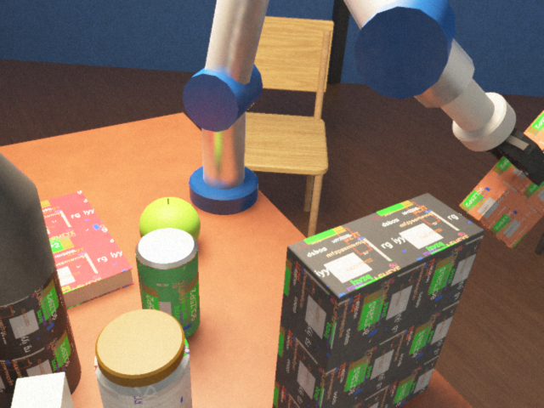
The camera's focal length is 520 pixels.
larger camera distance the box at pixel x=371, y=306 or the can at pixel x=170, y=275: The can
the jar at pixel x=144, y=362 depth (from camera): 40.3 cm
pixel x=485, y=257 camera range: 217.3 cm
